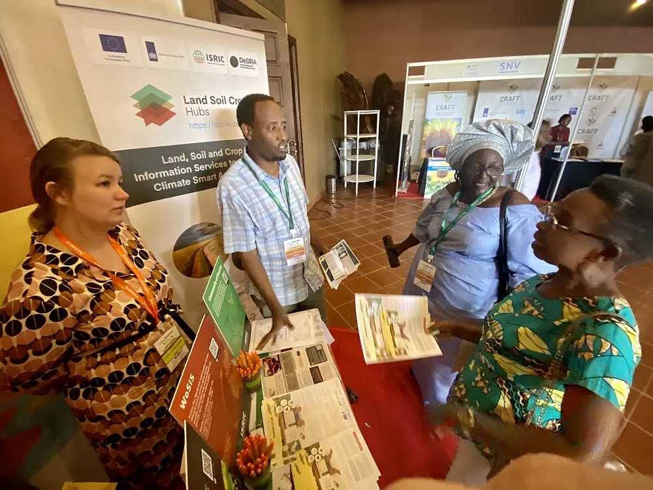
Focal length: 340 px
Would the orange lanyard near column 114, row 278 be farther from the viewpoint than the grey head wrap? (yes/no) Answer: No.
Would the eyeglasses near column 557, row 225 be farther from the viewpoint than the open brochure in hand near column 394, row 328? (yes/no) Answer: No.
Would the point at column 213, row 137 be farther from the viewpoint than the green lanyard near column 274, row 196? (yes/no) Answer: Yes.
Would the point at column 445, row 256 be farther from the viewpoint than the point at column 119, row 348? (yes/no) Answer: Yes.
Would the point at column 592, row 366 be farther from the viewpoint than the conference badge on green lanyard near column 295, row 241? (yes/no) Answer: No.
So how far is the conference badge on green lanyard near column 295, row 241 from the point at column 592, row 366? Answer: 89.0 centimeters.
